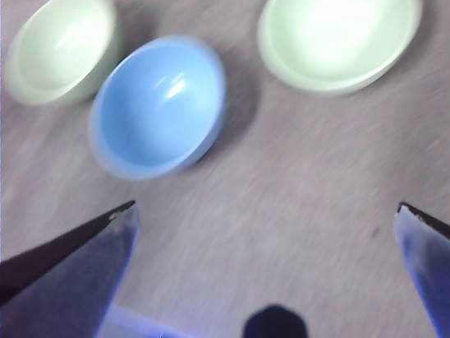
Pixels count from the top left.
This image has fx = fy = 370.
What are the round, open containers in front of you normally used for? Holding or serving food
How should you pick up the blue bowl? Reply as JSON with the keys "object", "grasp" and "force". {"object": "blue bowl", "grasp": "pinch the rim with one finger inside and one outside", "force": "gentle"}
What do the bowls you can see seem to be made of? Plastic, by the look of it
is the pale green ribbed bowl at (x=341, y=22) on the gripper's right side yes
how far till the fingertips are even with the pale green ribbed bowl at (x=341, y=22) For the fingertips to be even with the pale green ribbed bowl at (x=341, y=22), the arm must advance 11.4 inches.
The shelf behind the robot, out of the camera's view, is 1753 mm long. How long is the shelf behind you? 1753 mm
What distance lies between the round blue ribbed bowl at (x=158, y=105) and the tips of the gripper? Measured at the fingertips, my distance to the round blue ribbed bowl at (x=158, y=105) is 12.5 inches.
